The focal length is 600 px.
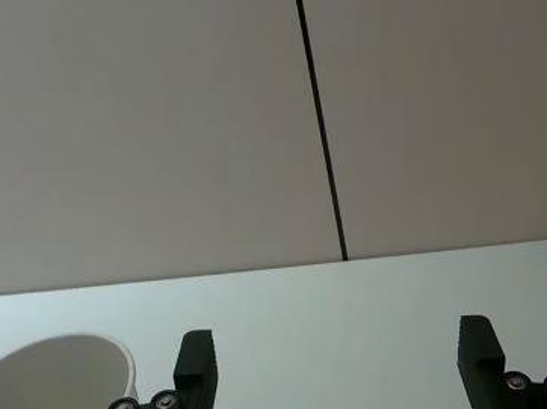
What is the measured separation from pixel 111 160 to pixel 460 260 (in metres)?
0.288

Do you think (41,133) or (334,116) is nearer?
(334,116)

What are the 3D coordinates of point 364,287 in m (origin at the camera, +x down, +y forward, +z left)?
(0.064, 0.465, -0.072)

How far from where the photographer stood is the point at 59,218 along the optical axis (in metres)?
0.517

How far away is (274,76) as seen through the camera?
423 mm

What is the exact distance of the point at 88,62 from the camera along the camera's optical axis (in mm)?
438

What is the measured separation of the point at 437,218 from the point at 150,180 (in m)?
0.231

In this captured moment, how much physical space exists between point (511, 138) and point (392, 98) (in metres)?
0.093

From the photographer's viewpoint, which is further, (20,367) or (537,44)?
(537,44)

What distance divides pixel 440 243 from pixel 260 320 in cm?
15.7

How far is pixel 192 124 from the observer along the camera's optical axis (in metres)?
0.453

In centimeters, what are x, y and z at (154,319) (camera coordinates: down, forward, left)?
(9.1, 49.1, 9.4)

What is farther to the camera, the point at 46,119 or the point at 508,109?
the point at 46,119

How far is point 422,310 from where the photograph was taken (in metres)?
0.431

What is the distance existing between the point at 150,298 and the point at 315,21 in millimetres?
268

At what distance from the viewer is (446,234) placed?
0.474 metres

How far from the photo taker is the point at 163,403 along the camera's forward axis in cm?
15.9

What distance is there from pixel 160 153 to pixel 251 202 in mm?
81

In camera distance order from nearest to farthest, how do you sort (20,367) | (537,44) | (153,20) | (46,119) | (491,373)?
1. (491,373)
2. (20,367)
3. (537,44)
4. (153,20)
5. (46,119)

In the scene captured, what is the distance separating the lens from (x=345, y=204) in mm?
473

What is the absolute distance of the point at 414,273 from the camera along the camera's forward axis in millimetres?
465

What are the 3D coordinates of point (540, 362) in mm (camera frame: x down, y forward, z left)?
(101, 371, -169)

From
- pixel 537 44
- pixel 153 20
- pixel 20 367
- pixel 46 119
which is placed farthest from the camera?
pixel 46 119
